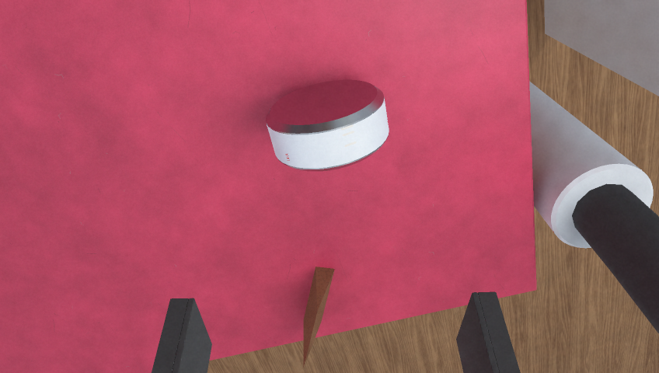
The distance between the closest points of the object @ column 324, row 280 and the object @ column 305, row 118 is 14.7 cm.
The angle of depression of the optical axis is 59 deg.
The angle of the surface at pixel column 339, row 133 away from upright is 82 deg.
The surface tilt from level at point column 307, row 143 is 21 deg.
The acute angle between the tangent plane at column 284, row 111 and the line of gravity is 0 deg.
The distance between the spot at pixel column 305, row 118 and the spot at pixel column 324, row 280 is 19.2 cm.
